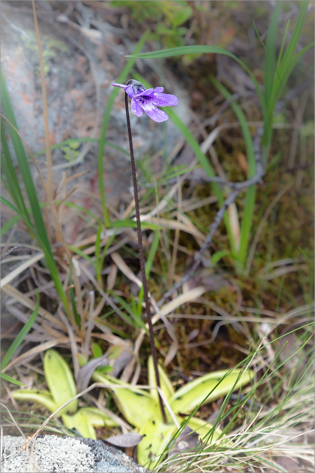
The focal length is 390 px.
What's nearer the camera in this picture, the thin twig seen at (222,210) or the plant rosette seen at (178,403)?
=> the plant rosette
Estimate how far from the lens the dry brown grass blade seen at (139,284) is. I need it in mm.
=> ~163 mm
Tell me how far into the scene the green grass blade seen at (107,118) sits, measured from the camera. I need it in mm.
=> ~156 mm
